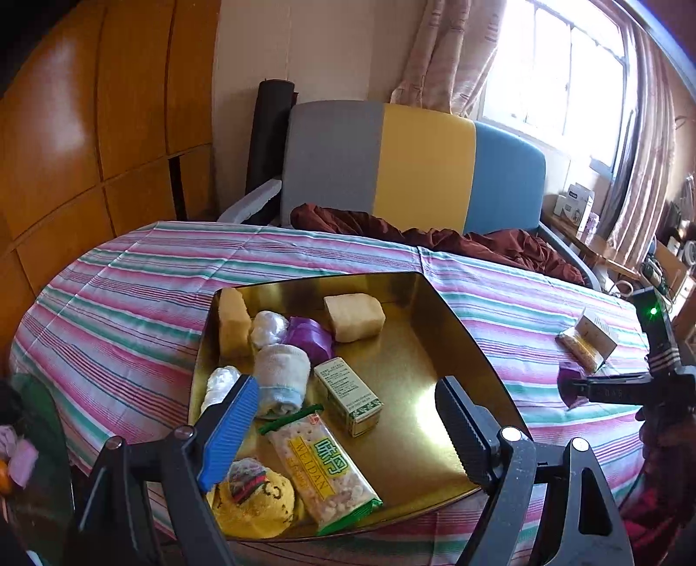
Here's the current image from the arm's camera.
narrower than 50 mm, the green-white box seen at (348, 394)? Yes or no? Yes
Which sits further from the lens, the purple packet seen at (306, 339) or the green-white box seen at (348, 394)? The purple packet is further away.
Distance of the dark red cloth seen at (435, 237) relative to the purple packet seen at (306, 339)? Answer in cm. They're about 42 cm apart.
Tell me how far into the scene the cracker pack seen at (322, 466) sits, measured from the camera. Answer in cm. It's roughly 18 cm from the lens.
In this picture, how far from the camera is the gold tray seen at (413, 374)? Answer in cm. Roughly 29 cm.
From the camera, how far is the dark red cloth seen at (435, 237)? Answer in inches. I'd say 22 in.
